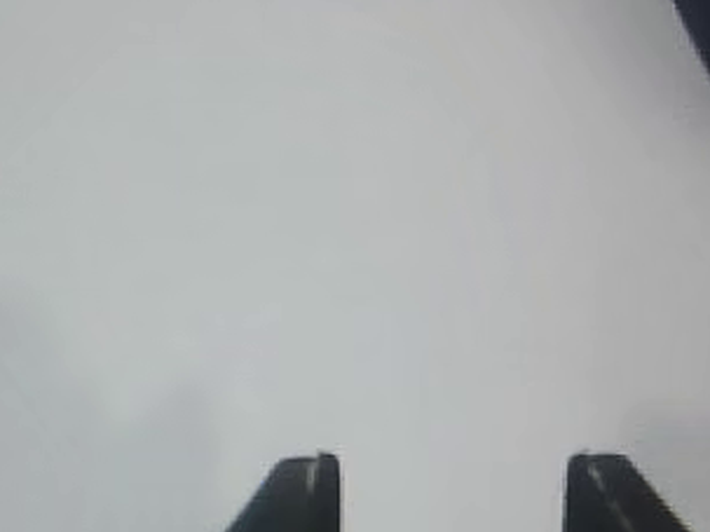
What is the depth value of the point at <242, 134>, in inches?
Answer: 17.8 inches
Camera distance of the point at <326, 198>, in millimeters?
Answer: 428 millimeters
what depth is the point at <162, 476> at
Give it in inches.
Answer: 14.5 inches
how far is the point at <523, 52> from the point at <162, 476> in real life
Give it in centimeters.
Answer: 21.9 centimeters
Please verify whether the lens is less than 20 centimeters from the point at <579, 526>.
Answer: yes
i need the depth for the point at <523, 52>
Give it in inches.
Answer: 18.1 inches
